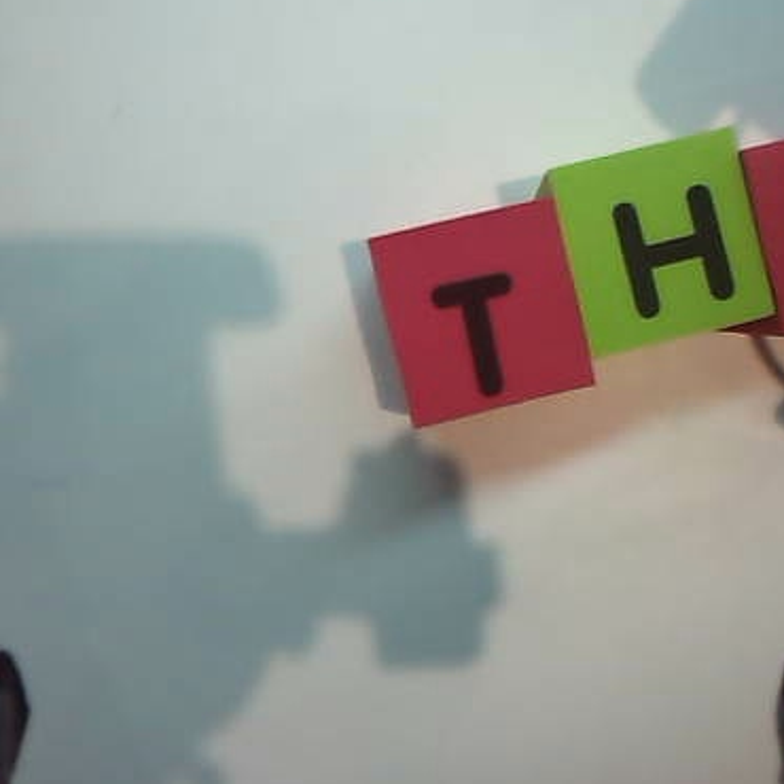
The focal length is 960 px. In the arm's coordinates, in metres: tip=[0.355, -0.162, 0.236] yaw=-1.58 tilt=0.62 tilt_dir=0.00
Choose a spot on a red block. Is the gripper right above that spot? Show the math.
Red block: pixel (475, 289)
Where the gripper would land: (460, 506)
Offset right in the picture ≈ 0.003 m
Offset up in the picture ≈ 0.059 m
Picture right, in the arm's axes = (cos(yaw), sin(yaw)) = (cos(-1.58), sin(-1.58)) = (-0.009, -1.000)
Picture up, in the arm's axes = (-sin(yaw), cos(yaw)) = (1.000, -0.009)
Move = offset right × picture right + offset up × picture up = 0.003 × (-0.009, -1.000) + 0.059 × (1.000, -0.009) = (0.059, -0.004) m
New position = tip + move = (0.355, -0.162) + (0.059, -0.004) = (0.414, -0.166) m
Length of the move = √(0.059² + (-0.004)²) = 0.059 m
Lined up (within 0.02 m)? 0.059 ≥ 0.02, so no
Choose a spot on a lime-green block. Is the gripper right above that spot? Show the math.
Lime-green block: pixel (626, 204)
Where the gripper would land: (460, 506)
Offset right in the picture ≈ 0.042 m
Offset up in the picture ≈ 0.083 m
Picture right, in the arm's axes = (cos(yaw), sin(yaw)) = (cos(-1.58), sin(-1.58)) = (-0.009, -1.000)
Picture up, in the arm's axes = (-sin(yaw), cos(yaw)) = (1.000, -0.009)
Move = offset right × picture right + offset up × picture up = 0.042 × (-0.009, -1.000) + 0.083 × (1.000, -0.009) = (0.083, -0.043) m
New position = tip + move = (0.355, -0.162) + (0.083, -0.043) = (0.438, -0.205) m
Length of the move = √(0.083² + (-0.043)²) = 0.093 m
Lined up (within 0.02 m)? 0.093 ≥ 0.02, so no
